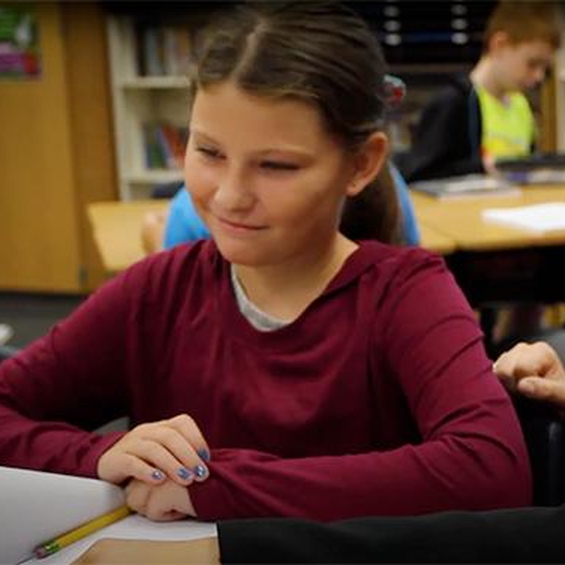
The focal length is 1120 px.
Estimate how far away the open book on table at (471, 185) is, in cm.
372.1
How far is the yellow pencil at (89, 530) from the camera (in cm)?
90.3
